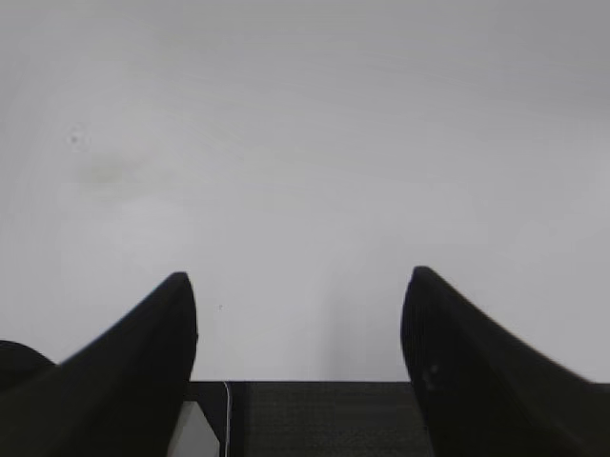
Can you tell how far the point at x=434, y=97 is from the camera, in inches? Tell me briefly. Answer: From the lens, the point at x=434, y=97 is about 12.8 in away.
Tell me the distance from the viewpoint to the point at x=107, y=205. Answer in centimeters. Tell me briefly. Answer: The point at x=107, y=205 is at a depth of 30.2 cm.
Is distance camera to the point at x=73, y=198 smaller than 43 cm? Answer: Yes
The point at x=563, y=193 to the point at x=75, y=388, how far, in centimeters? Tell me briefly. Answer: From the point at x=563, y=193 to the point at x=75, y=388 it is 32.8 cm.
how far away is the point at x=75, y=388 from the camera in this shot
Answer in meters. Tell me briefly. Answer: Along the camera's viewing axis, the point at x=75, y=388 is 0.071 m out.
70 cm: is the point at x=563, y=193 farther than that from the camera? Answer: No
